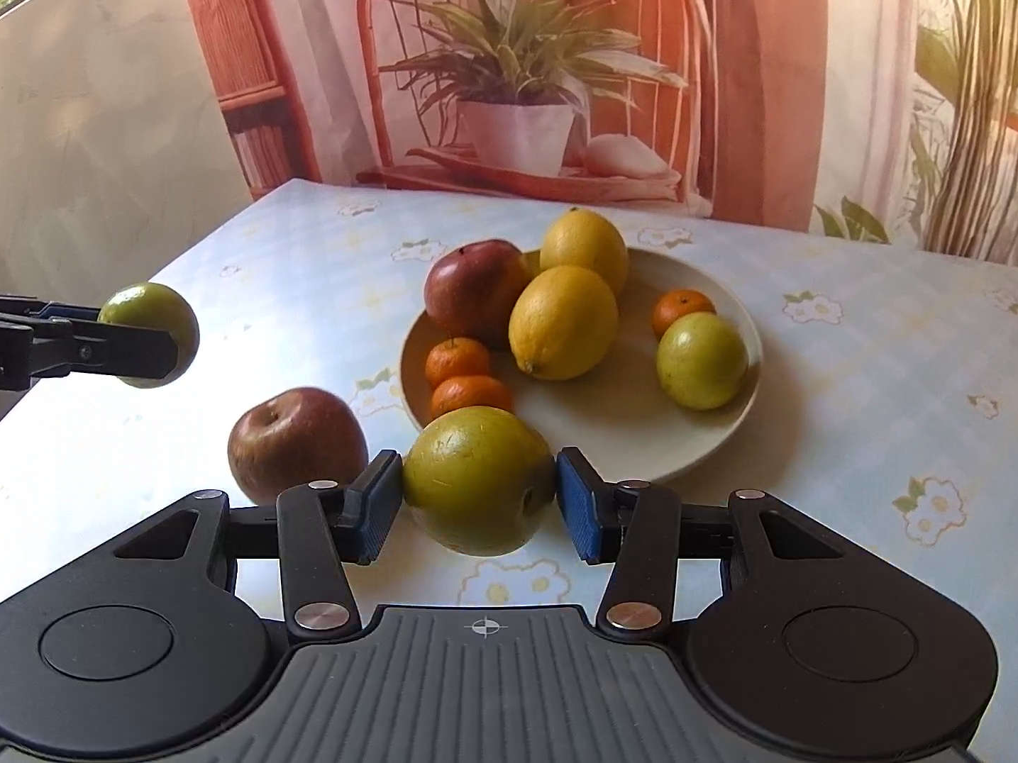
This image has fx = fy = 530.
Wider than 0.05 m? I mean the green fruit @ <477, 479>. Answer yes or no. No.
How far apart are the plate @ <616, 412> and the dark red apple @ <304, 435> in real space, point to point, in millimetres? 152
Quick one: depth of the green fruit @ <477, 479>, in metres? 0.125
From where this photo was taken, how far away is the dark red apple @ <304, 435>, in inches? 8.5
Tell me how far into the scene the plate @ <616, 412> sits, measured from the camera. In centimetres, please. 26.4
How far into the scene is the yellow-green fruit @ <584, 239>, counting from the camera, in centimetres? 30.2
